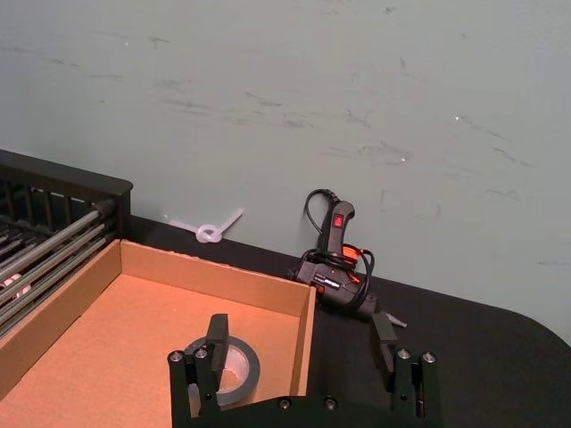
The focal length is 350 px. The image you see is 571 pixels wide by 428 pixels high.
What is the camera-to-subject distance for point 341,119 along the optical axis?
0.356 metres

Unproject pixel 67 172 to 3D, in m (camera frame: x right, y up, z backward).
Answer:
(-0.219, 0.047, -0.347)

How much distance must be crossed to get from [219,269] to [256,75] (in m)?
0.198

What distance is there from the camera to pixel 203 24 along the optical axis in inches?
13.58

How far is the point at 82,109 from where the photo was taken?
41.6 cm

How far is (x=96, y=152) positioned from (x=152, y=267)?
19.0 cm

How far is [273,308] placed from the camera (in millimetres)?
347

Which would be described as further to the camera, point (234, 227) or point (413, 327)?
point (234, 227)

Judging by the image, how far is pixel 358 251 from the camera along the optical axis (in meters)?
0.373

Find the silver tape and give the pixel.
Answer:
(228,370)

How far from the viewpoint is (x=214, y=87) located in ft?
1.212

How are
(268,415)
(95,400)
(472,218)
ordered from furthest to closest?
(472,218) → (95,400) → (268,415)

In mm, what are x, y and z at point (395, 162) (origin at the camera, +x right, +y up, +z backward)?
(112, 59, -365)

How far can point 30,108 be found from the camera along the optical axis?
43.2 centimetres

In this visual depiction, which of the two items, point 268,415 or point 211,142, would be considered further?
point 211,142

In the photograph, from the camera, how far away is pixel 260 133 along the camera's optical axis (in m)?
0.380

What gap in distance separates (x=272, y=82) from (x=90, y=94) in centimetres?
22.1

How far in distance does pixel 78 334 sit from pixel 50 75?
0.309m
